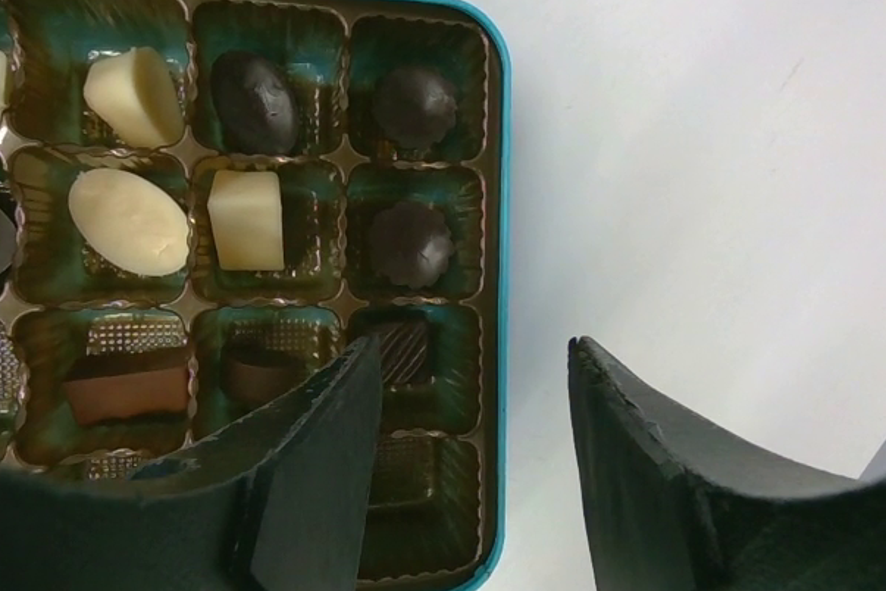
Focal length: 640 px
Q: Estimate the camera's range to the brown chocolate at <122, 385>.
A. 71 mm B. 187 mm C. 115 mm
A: B
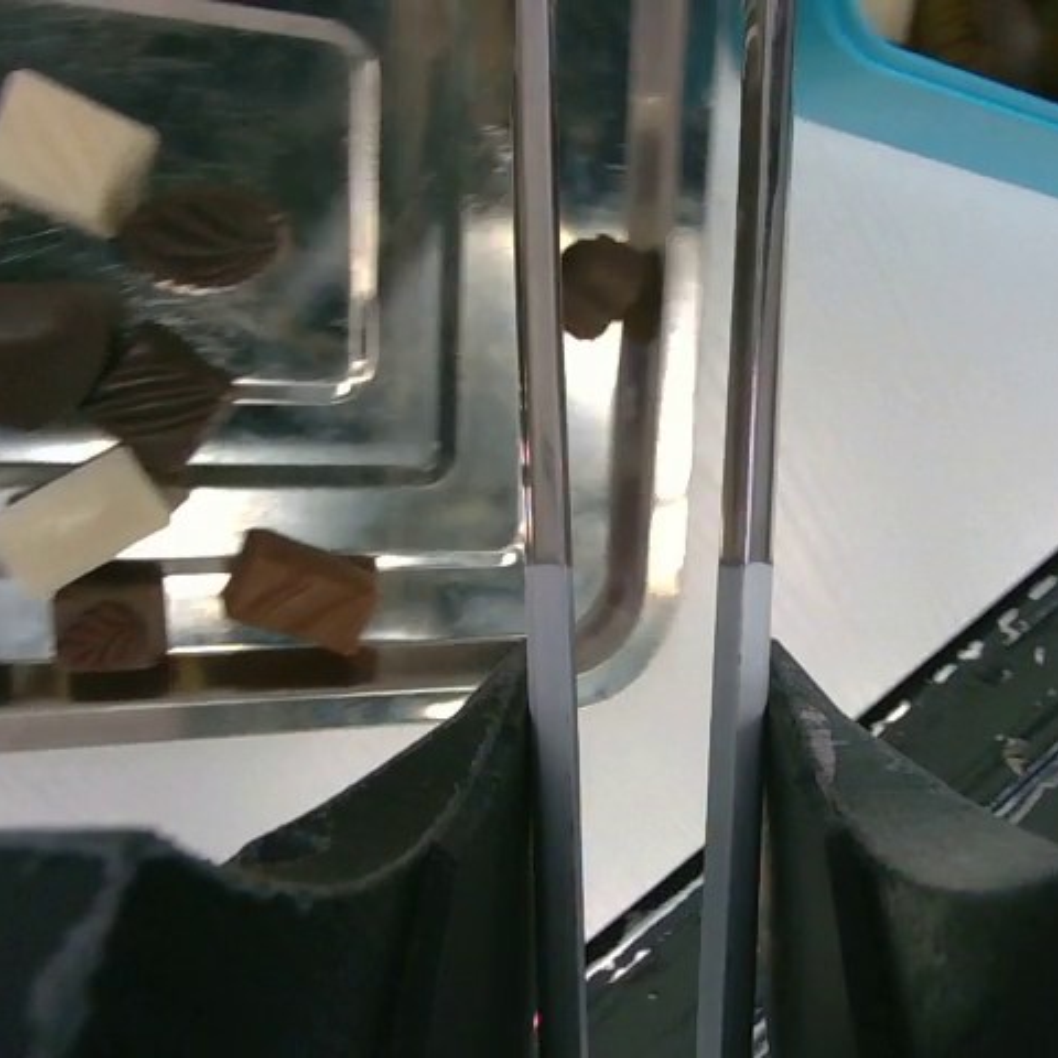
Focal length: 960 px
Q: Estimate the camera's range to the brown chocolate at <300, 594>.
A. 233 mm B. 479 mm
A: A
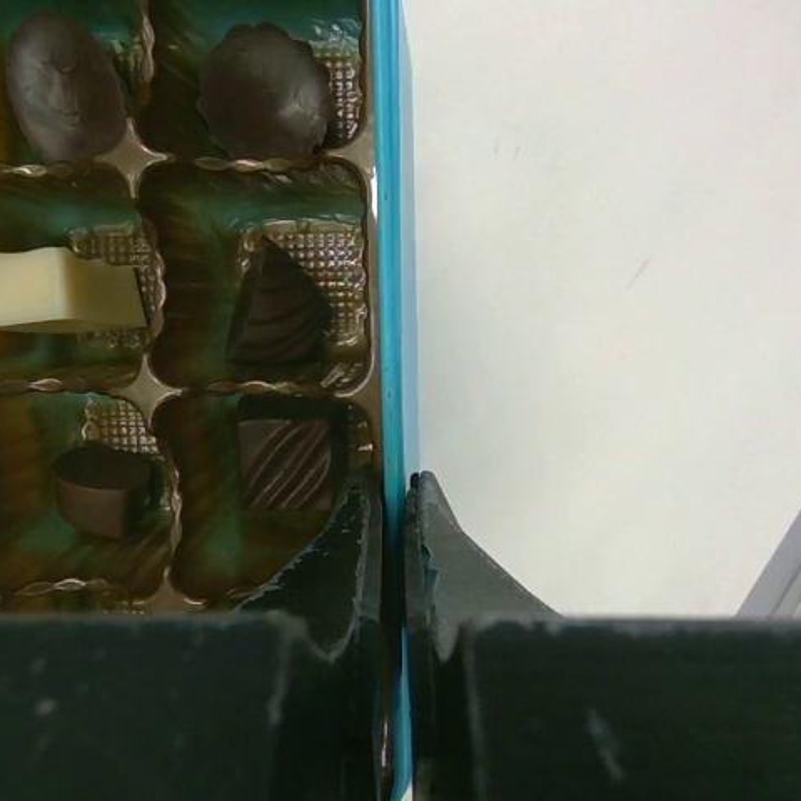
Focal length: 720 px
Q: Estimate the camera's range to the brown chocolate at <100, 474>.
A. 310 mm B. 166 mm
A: B
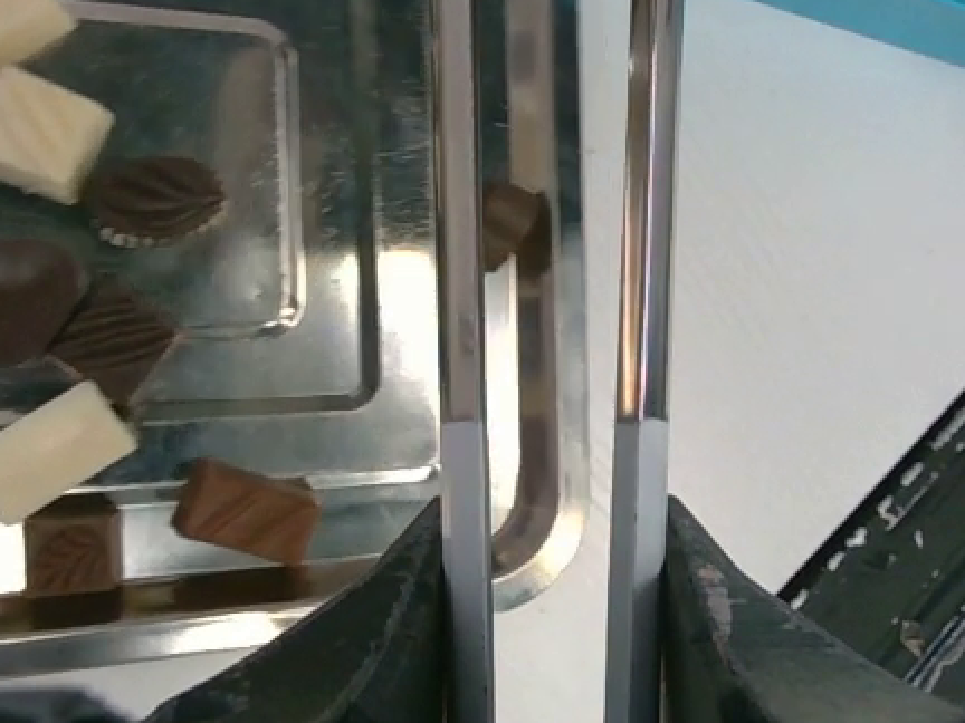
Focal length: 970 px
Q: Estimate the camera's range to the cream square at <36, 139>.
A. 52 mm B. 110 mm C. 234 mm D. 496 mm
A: C
